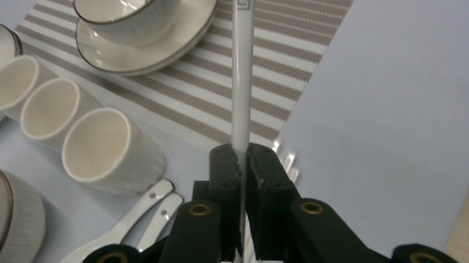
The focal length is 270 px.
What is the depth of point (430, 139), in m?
0.209
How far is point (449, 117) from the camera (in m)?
0.212
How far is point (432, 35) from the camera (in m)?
0.240
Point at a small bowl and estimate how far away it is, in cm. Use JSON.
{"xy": [130, 21], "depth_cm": 24.7}
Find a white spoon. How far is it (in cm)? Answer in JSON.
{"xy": [112, 236], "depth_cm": 23.4}
